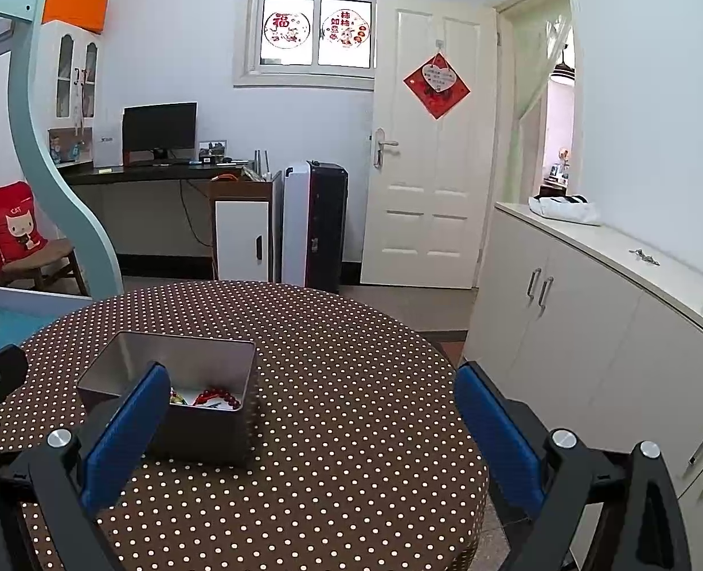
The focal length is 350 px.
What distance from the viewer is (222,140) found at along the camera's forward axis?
6.466 ft

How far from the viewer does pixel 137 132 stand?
71.11 inches

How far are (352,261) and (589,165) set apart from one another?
64.23 inches

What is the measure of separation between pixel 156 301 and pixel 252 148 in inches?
71.45

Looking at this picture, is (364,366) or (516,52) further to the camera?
(516,52)

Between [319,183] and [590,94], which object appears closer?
[590,94]

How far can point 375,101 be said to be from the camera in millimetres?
1943

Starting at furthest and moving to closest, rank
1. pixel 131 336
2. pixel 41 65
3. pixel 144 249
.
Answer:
pixel 144 249 > pixel 41 65 > pixel 131 336

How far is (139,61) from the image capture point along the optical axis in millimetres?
1670

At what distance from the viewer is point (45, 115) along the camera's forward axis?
1.248 meters

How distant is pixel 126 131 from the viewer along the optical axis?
1783 millimetres

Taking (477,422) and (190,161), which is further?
(190,161)

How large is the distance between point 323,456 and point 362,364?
146 mm

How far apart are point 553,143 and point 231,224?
4.219m

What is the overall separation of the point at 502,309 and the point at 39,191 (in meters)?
1.548

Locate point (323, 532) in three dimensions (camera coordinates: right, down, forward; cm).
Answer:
(-1.4, 17.9, 21.0)

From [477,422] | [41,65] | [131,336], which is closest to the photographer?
[477,422]

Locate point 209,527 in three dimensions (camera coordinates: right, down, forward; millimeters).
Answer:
(-96, 177, 196)

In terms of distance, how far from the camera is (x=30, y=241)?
1279mm

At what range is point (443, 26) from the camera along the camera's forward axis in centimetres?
176.2

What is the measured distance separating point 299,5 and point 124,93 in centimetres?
133.0

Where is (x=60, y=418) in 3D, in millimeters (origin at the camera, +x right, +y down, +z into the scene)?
(-282, 140, 245)

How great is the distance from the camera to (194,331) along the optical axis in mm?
436
